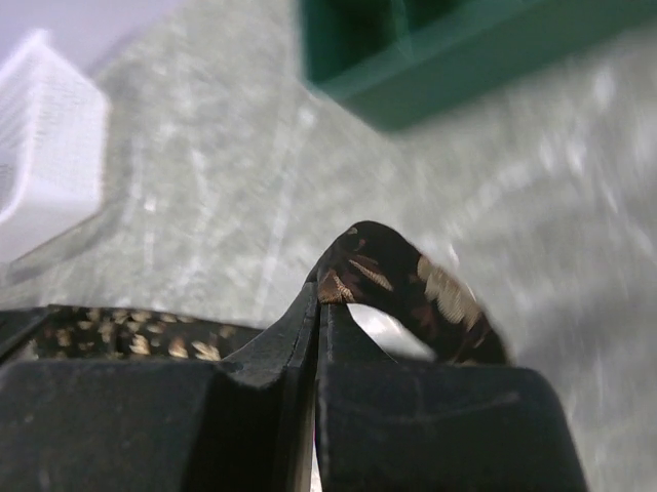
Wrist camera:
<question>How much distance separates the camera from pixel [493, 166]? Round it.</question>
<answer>about 0.26 m</answer>
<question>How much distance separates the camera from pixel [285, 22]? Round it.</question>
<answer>about 0.40 m</answer>
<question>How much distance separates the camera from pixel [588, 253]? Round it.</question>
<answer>about 0.22 m</answer>
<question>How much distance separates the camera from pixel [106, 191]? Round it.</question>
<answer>about 0.54 m</answer>
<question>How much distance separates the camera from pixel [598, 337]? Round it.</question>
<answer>about 0.21 m</answer>
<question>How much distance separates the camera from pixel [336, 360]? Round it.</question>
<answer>about 0.08 m</answer>
